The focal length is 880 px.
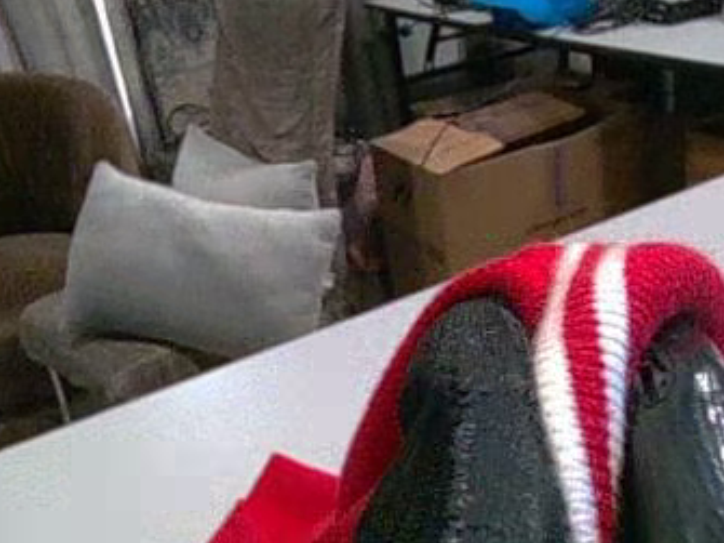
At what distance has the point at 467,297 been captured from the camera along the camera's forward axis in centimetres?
8.5

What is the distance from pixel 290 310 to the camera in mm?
1124

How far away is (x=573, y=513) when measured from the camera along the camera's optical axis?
0.209 ft

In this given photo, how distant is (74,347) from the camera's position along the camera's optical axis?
4.254ft

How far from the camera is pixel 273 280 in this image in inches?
44.50

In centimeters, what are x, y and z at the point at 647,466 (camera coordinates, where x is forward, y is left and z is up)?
(6.5, -2.2, -1.5)

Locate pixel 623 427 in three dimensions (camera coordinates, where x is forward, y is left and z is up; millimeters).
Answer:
(69, -21, -13)

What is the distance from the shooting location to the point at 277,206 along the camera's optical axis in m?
1.294

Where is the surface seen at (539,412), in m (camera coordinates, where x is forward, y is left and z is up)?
(0.068, -0.014, -0.011)

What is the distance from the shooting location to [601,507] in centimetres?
6.5

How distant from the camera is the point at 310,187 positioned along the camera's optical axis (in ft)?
4.219

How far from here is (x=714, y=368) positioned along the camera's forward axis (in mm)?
74
